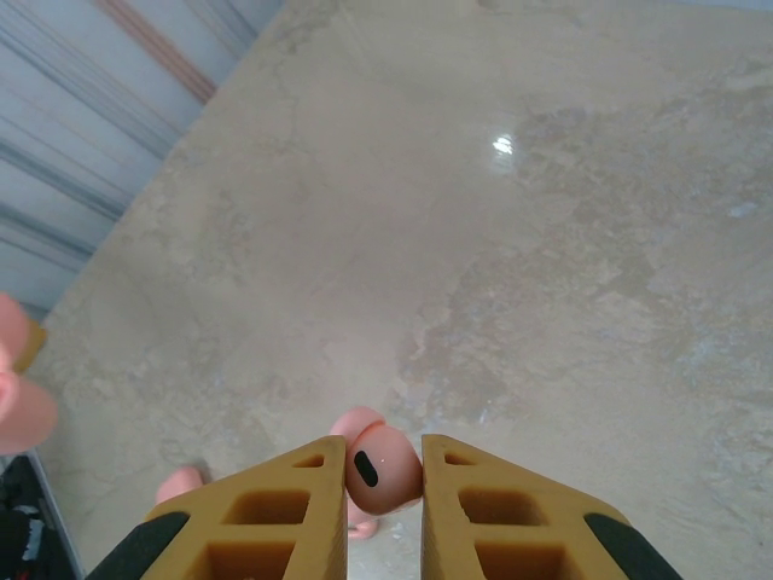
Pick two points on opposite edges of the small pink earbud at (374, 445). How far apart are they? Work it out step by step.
True span ≈ 1.9 cm
Edges: (368, 409), (387, 512)
Span in pixels = sqrt((387 - 368)^2 + (512 - 409)^2) = 105 px
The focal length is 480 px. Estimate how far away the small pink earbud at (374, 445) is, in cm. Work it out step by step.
Depth = focal length * true span / span in pixels = 480 * 1.9 / 105 = 8.7 cm
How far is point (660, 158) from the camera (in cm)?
34.4
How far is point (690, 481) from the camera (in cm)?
26.6
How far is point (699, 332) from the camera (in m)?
0.291
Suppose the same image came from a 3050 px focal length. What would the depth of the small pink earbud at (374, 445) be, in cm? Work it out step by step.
Depth = focal length * true span / span in pixels = 3050 * 1.9 / 105 = 55.2 cm
